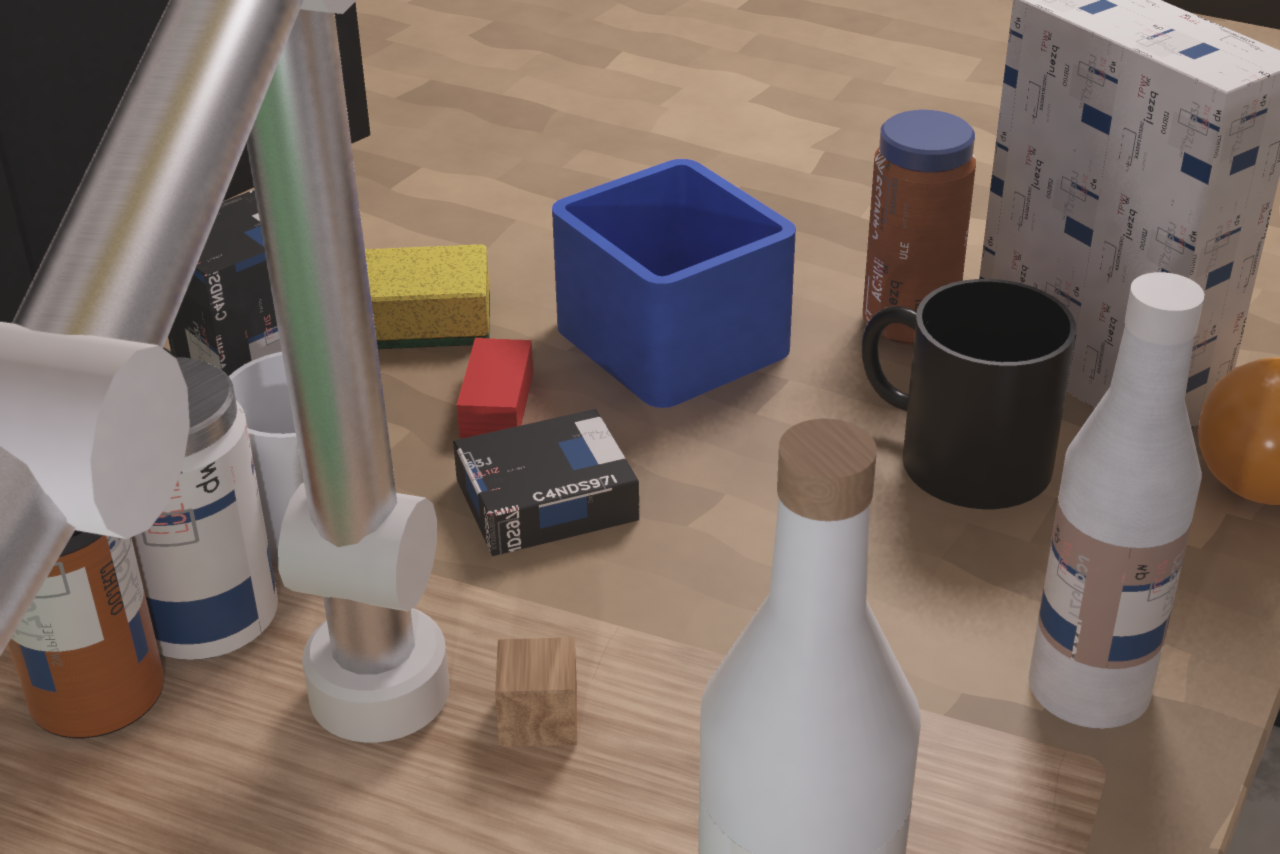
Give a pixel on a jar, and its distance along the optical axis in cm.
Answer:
[918,212], 105.9 cm

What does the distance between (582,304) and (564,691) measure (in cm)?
33.5

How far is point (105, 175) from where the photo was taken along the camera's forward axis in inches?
20.55

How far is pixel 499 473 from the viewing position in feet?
3.19

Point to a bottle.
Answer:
(1122, 520)

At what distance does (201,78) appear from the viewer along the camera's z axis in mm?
555

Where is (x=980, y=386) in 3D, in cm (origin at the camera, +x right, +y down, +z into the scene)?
(18.2, -2.2, 94.2)

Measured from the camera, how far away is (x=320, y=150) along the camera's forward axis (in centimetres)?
67.4

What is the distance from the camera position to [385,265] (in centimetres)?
113.3

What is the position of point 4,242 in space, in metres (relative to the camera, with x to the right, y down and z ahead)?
(-0.351, -0.102, 0.976)

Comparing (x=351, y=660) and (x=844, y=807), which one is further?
(x=351, y=660)

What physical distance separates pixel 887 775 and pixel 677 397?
1.656ft

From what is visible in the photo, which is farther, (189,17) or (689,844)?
(689,844)

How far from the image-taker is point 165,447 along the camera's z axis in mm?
490

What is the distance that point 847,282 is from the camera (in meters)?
1.18

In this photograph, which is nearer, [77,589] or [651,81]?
[77,589]

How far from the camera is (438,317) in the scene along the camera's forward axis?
111.2 centimetres

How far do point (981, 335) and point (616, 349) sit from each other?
220 millimetres

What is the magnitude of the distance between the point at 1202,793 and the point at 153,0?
709 millimetres
